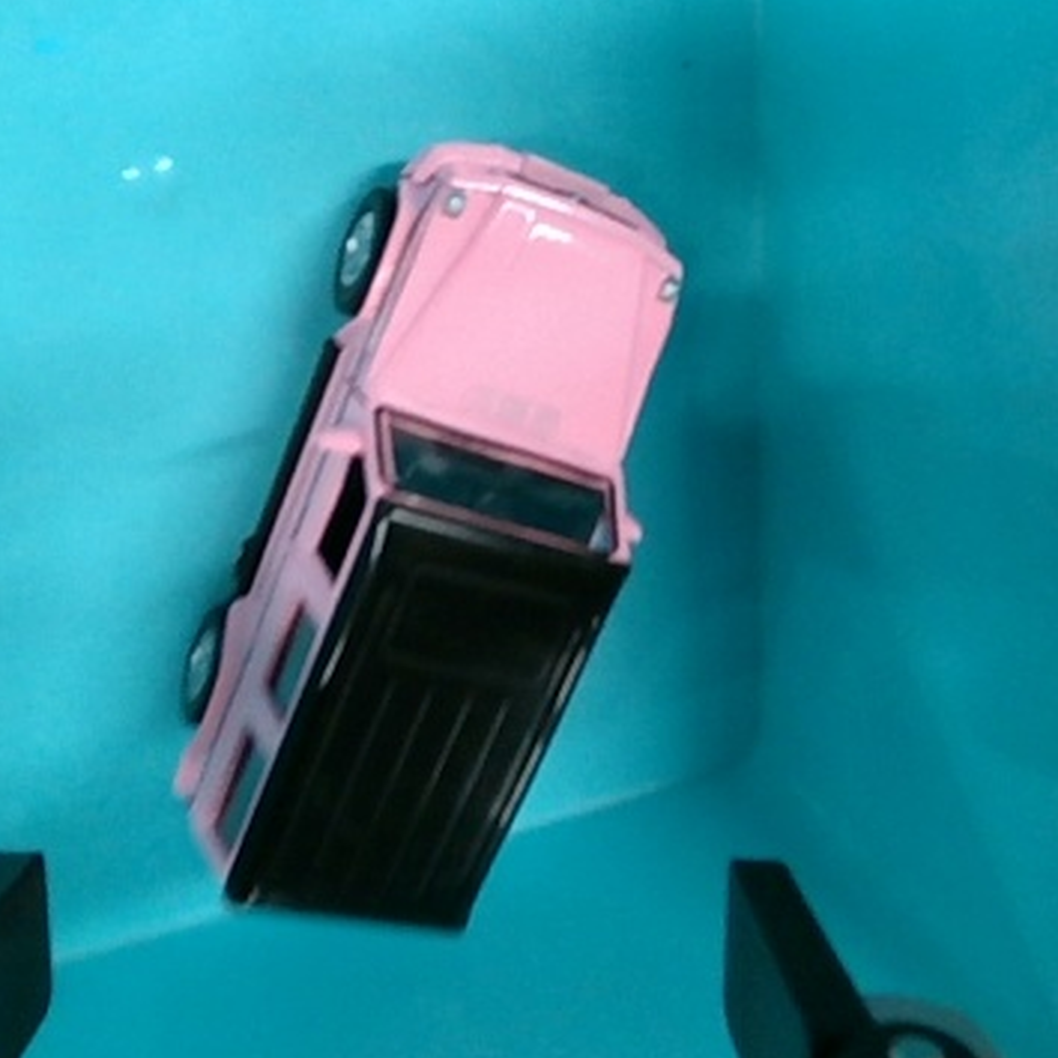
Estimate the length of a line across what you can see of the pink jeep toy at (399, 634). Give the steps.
Actual size: about 12.7 cm
Endpoints: (298, 907), (571, 174)
Apparent size = sqrt((571 - 298)^2 + (907 - 174)^2) = 782 px
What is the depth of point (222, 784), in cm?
19.4
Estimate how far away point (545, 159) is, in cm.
19.5
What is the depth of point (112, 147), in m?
0.183
